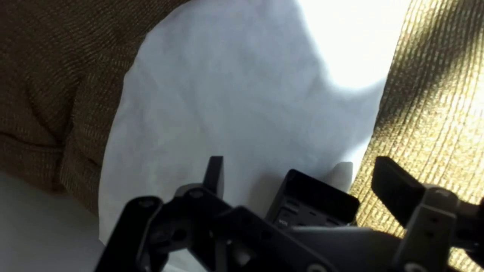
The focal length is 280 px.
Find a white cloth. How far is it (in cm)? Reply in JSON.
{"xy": [256, 76], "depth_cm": 19.7}
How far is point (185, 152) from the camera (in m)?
0.210
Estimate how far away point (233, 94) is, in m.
0.199
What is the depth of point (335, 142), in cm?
18.3
